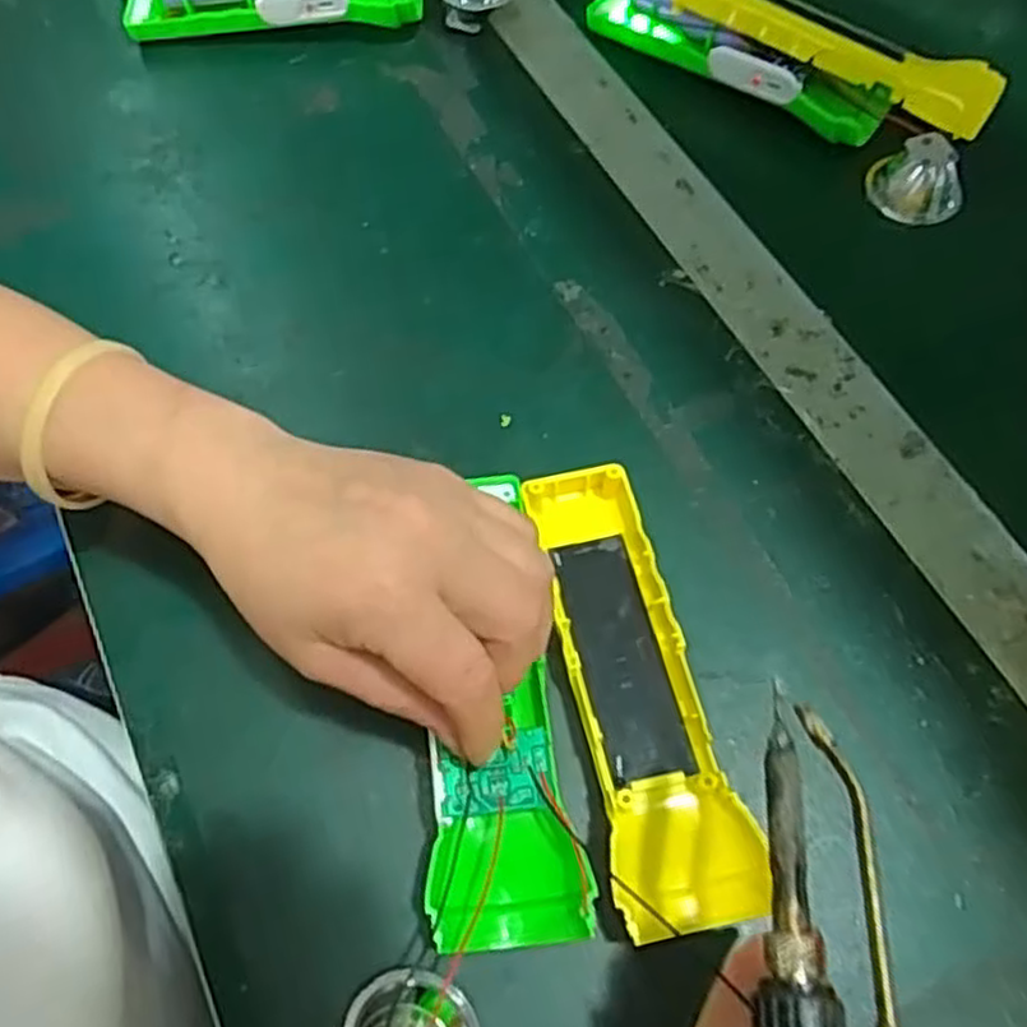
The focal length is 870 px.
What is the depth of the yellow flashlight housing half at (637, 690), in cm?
31.5
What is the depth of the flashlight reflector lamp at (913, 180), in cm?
42.5
